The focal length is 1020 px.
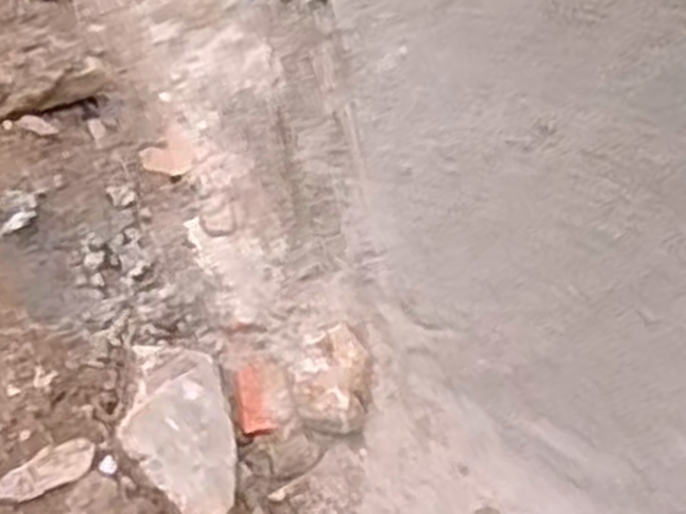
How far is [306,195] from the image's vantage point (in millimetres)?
1769

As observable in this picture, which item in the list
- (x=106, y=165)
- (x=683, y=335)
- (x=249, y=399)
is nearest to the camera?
(x=683, y=335)

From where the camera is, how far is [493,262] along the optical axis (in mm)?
1568

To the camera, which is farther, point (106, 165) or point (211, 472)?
point (106, 165)

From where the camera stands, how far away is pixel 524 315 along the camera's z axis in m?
1.537

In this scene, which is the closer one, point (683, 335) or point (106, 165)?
point (683, 335)

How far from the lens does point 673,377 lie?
1.435 metres

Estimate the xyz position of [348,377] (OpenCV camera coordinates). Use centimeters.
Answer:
(0.9, 18.7, 158.8)

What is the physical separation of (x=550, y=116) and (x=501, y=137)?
0.276ft

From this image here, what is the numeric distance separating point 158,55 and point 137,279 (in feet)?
1.852

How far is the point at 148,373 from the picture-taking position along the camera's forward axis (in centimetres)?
155.8

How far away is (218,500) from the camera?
149.3 cm

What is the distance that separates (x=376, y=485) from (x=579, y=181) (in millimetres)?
550

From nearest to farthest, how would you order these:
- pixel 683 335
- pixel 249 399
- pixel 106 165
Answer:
pixel 683 335
pixel 249 399
pixel 106 165

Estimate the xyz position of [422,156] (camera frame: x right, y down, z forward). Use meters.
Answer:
(0.130, -0.165, 1.673)

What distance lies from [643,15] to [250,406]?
33.13 inches

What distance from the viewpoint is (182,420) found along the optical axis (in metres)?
1.525

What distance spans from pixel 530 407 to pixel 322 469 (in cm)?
33.0

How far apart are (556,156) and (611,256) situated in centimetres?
17.3

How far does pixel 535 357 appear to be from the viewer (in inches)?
60.12

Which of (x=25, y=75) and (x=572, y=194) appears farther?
(x=25, y=75)

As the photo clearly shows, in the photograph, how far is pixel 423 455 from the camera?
1.562 m

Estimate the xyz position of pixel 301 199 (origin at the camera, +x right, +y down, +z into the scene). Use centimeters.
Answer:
(-7.3, -9.9, 176.9)
